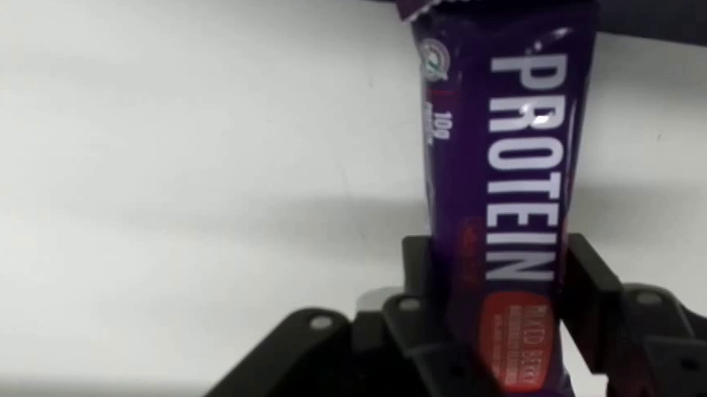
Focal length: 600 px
What's the depth of the white cabinet floor at pixel (100, 166) in this frame? 19 cm
How far is the white cabinet floor at pixel (100, 166) away from the packet at pixel (512, 166)? 12 cm
What distance separates the packet at pixel (512, 166) from the camera? 13 cm
Depth estimate for the surface at (222, 53), please. 15 cm
How far back from the lens is the surface at (72, 189)? 19 cm
Is it the case that the surface at (546, 377) is closer to the camera than the surface at (200, 289)? Yes
Given the surface at (23, 293) and the surface at (681, 219), return the one closer to the camera. The surface at (681, 219)
Depth of the surface at (519, 190) from the viewer? 13 cm
